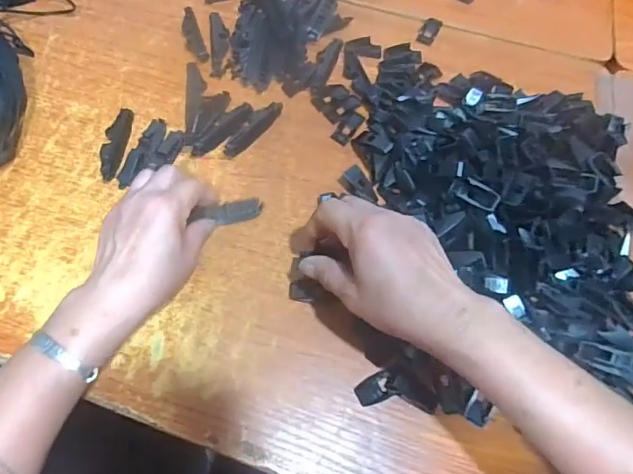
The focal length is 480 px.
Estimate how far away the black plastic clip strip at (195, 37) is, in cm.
54.7
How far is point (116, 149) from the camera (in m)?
0.465
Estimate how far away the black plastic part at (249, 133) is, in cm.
48.3
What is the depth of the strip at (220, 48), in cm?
54.3
